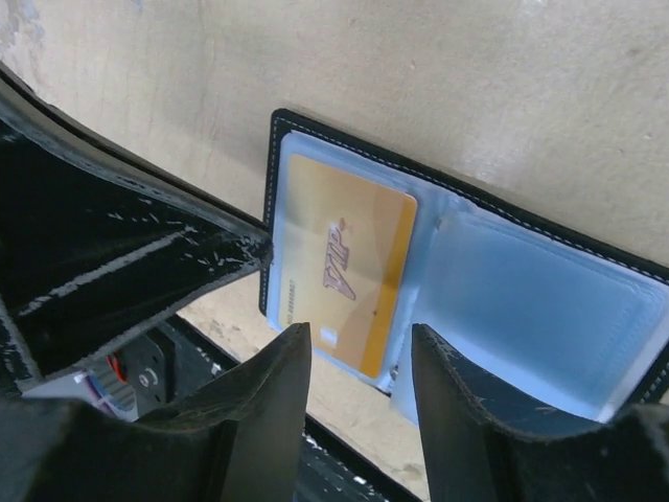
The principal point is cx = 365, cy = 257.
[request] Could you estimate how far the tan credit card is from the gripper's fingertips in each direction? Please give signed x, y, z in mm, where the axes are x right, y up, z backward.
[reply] (-4, 40, -22)
